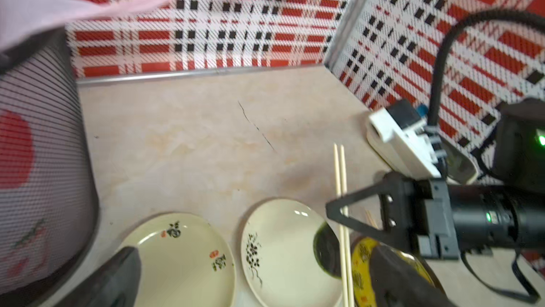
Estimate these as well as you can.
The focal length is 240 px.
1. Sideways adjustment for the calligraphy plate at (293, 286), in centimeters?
Just about 5.4 cm right.
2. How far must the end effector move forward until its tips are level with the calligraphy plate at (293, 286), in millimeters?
131 mm or so.
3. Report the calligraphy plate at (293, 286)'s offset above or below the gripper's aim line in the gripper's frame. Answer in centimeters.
Shift 23.8 cm down.
